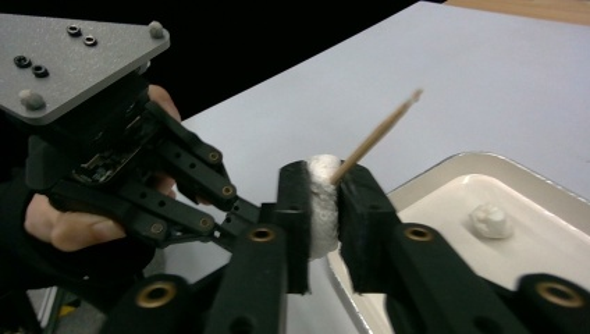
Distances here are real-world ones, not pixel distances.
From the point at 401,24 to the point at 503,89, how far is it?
0.821 feet

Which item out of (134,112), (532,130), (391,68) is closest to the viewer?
(134,112)

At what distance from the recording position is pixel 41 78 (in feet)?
0.364

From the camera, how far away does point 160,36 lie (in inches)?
5.12

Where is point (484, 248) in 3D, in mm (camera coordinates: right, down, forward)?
(121, 52, 191)

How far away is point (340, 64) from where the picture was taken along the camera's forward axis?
451 mm

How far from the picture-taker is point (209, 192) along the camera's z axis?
0.529 ft

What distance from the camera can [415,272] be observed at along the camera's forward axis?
57 millimetres

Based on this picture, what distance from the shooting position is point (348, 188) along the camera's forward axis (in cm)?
8.8

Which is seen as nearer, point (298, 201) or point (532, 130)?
point (298, 201)

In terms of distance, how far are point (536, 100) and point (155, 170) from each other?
0.320 metres

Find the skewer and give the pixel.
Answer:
(379, 135)

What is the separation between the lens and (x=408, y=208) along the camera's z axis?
0.759 ft

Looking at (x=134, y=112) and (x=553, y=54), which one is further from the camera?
(x=553, y=54)

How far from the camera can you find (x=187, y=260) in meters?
0.268

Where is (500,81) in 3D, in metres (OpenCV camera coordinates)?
(0.210, -0.087, 0.306)

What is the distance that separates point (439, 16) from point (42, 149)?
52.3 centimetres

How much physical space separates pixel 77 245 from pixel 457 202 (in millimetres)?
246
